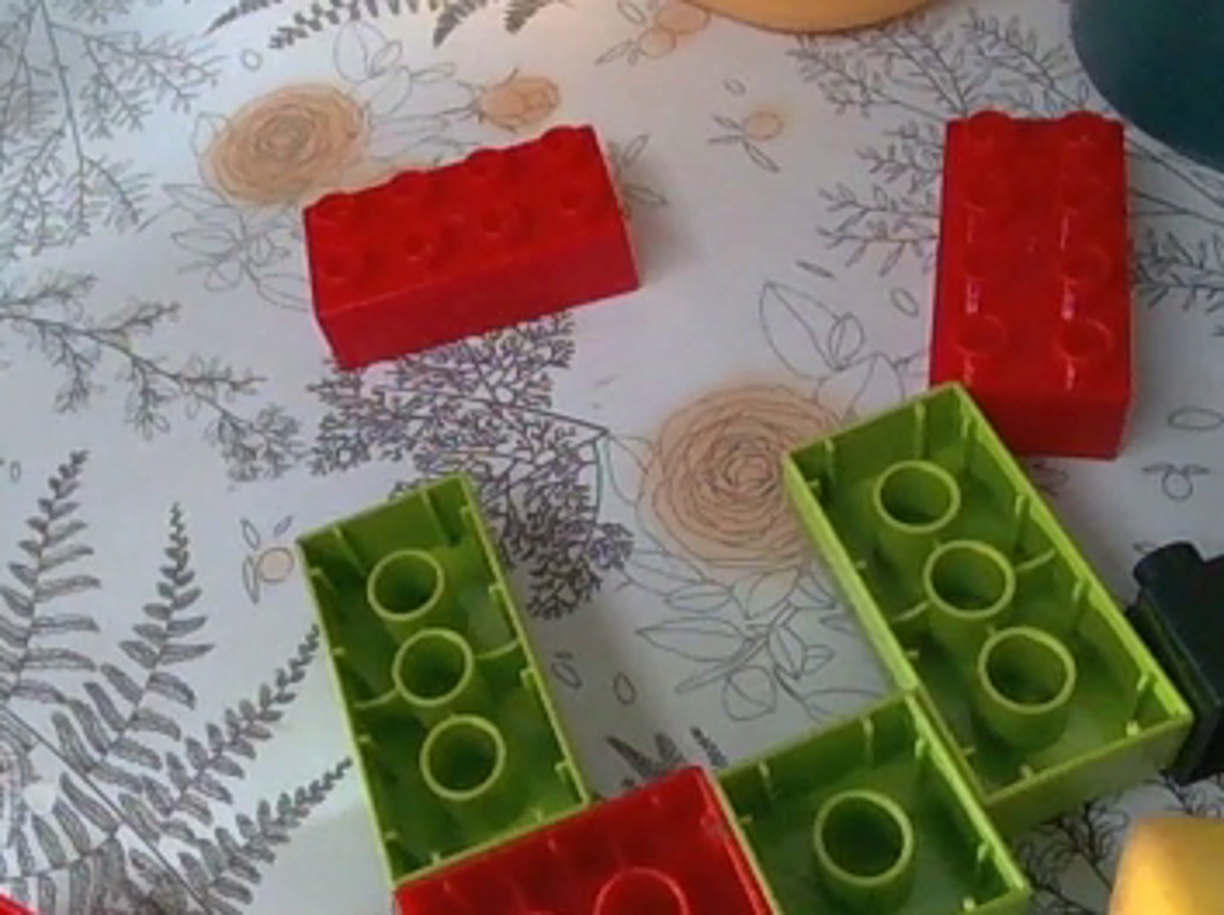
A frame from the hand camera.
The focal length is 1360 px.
To set a block down between the red lego at pixel (497, 240) and the lime green brick at pixel (976, 597) in the image, which side of the red lego at pixel (497, 240) should it go on, left or right?
Options: left | right
right
Starting at the middle of the photo, does the path to the lime green brick at pixel (976, 597) head away from or towards the left border?
Options: away from | towards
away from
Treated as a south-up map, would the lime green brick at pixel (976, 597) lie to the north of the red lego at pixel (497, 240)?
Options: no | yes
yes
Turn the image a quarter turn counterclockwise. Which of the lime green brick at pixel (976, 597) or the red lego at pixel (497, 240) would then be further left?
Options: the lime green brick | the red lego
the red lego
